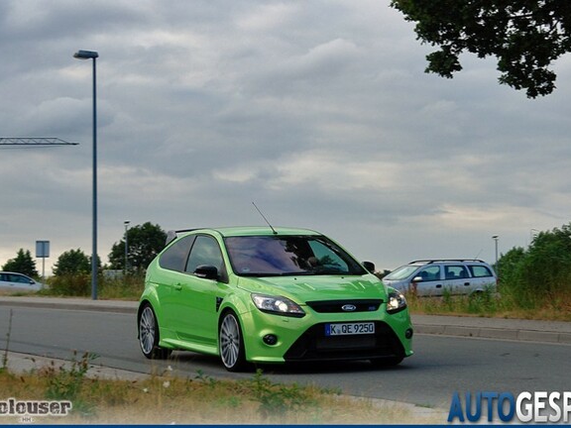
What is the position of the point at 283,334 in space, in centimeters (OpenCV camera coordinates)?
(-3, 130, 1267)

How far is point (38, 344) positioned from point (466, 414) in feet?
37.4

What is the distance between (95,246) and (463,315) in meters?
20.7

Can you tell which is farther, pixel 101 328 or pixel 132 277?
pixel 132 277

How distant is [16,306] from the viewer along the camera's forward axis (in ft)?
123

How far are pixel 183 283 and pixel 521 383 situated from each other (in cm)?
463

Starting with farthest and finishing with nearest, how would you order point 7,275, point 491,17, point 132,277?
1. point 7,275
2. point 132,277
3. point 491,17

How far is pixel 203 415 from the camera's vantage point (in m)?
8.68

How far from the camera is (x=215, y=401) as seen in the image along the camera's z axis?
9.18 meters

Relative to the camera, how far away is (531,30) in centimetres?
2269

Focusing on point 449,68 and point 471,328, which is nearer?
point 471,328

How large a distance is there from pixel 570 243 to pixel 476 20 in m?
4.77

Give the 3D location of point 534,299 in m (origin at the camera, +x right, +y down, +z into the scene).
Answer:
(4.81, 1.65, 22.51)

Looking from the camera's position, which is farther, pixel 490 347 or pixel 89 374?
pixel 490 347

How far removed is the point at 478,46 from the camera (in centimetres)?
2306

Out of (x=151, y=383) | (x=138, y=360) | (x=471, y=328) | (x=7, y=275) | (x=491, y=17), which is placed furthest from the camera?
(x=7, y=275)

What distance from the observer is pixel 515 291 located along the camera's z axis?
23040 millimetres

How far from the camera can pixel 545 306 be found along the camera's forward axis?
72.5 ft

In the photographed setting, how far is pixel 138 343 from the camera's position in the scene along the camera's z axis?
60.8 feet

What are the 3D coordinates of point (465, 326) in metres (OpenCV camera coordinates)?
(3.00, 1.88, 19.51)

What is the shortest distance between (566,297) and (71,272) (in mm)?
28159

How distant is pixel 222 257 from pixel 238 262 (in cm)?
30

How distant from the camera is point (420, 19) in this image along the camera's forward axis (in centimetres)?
2246
